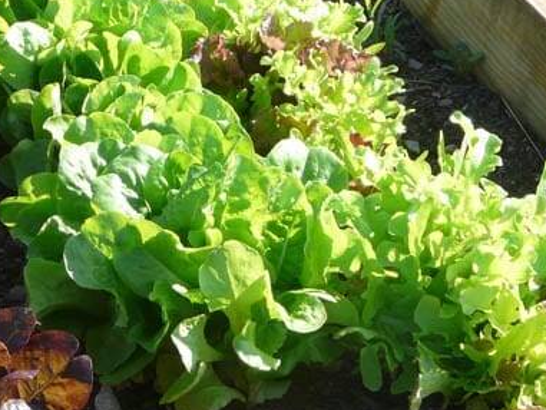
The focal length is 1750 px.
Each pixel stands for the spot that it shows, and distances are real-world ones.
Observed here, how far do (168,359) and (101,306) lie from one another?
0.41 ft

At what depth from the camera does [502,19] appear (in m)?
3.35

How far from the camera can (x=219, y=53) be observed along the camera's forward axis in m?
3.05

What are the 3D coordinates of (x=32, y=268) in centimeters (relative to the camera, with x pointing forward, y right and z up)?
(247, -34, -9)

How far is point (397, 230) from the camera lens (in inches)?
98.1

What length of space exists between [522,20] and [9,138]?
0.99m

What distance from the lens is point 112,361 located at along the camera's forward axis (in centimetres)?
247

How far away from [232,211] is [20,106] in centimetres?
58

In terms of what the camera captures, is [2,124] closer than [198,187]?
No

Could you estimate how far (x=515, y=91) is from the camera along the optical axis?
333 centimetres

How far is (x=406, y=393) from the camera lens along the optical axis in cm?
257

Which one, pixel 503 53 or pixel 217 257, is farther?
pixel 503 53

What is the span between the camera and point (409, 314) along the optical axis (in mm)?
2504

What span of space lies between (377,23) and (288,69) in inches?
28.5

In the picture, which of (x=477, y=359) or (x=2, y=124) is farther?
(x=2, y=124)

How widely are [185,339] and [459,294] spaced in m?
0.38

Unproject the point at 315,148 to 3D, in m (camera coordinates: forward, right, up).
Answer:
(2.71, 0.07, 0.09)

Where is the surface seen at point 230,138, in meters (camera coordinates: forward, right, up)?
(2.68, -0.07, 0.10)

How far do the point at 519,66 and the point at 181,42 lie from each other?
72 centimetres

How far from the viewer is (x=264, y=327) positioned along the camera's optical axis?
7.95 feet

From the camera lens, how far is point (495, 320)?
243cm
